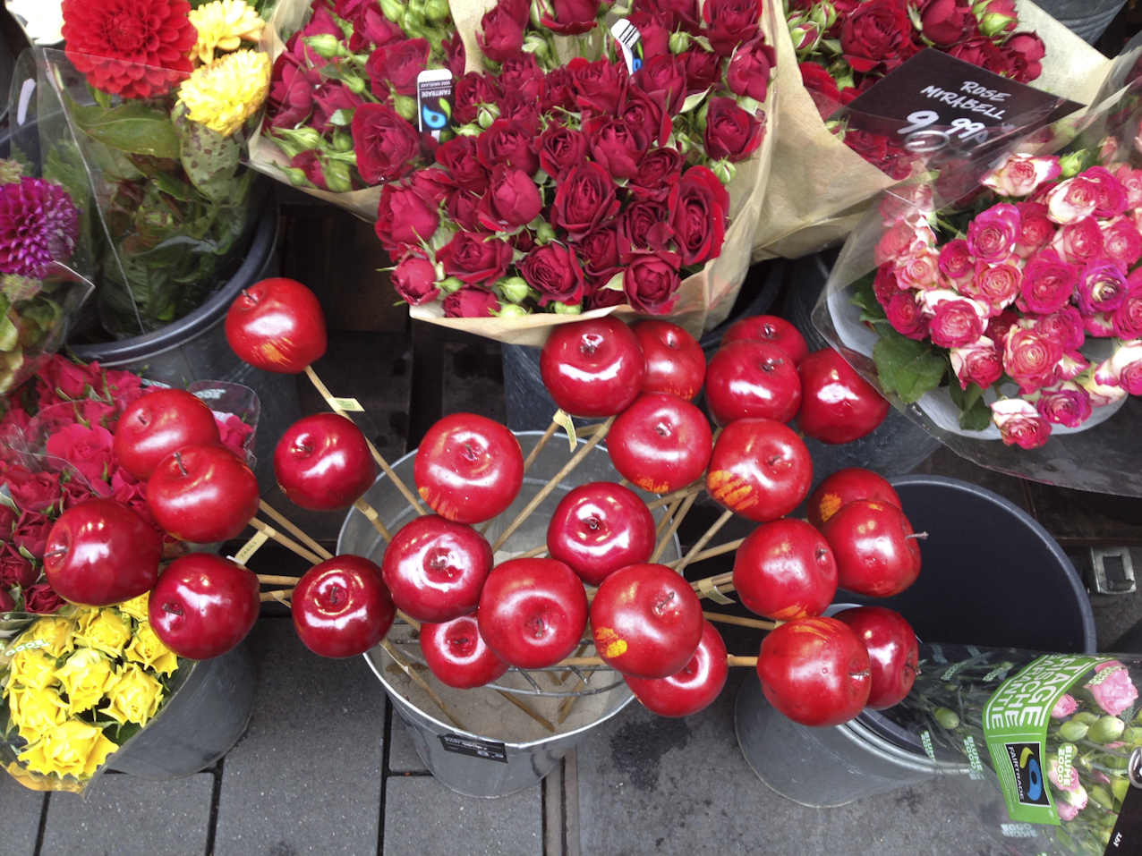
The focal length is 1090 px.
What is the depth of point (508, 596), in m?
0.634
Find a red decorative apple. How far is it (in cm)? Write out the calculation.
Location: (102, 554)
Endpoints: (44, 558), (161, 549)
Span in the image = √((161 - 44)² + (558 - 549)²) = 117 px
Actual span ≈ 7.0 cm
Depth = focal length · actual span / span in the image = 1090 · 7.0 / 117 = 65.2 cm
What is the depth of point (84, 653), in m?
0.759
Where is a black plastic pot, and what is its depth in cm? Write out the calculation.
Location: (212, 350)
Endpoints: (199, 309), (265, 488)
Span in the image = √((265 - 199)² + (488 - 309)²) = 191 px
Actual span ≈ 15.8 cm
Depth = focal length · actual span / span in the image = 1090 · 15.8 / 191 = 90.2 cm
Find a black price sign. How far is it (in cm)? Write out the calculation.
Location: (949, 107)
Endpoints: (832, 114), (1082, 105)
Span in the image = √((1082 - 832)² + (114 - 105)²) = 250 px
Actual span ≈ 16.6 cm
Depth = focal length · actual span / span in the image = 1090 · 16.6 / 250 = 72.4 cm
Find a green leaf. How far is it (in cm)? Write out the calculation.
Location: (129, 128)
Endpoints: (71, 112), (178, 143)
Span in the image = √((178 - 71)² + (143 - 112)²) = 111 px
Actual span ≈ 7.9 cm
Depth = focal length · actual span / span in the image = 1090 · 7.9 / 111 = 77.6 cm
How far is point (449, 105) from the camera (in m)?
0.739
